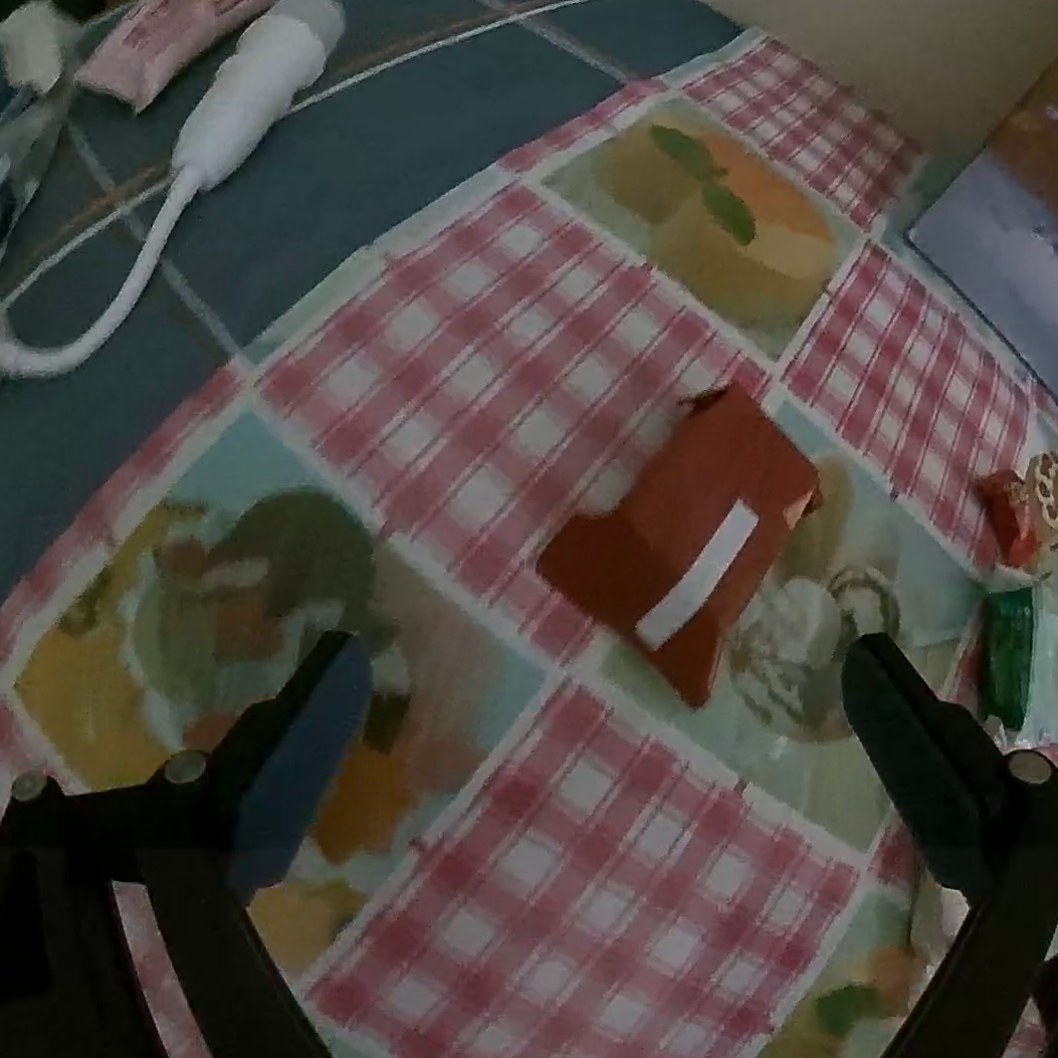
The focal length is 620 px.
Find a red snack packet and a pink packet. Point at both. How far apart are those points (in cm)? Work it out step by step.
Red snack packet: pixel (686, 539), depth ≈ 15.3 cm
Pink packet: pixel (169, 26), depth ≈ 16.4 cm
Offset in the image plane ≈ 29.6 cm
Depth offset = 16.4 - 15.3 = 1.1 cm
Total distance = √(offset in the image plane² + depth offset²) = √(29.6² + 1.1²) = 29.6 cm
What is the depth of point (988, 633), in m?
0.204
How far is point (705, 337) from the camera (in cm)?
21.2
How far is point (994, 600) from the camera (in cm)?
19.8
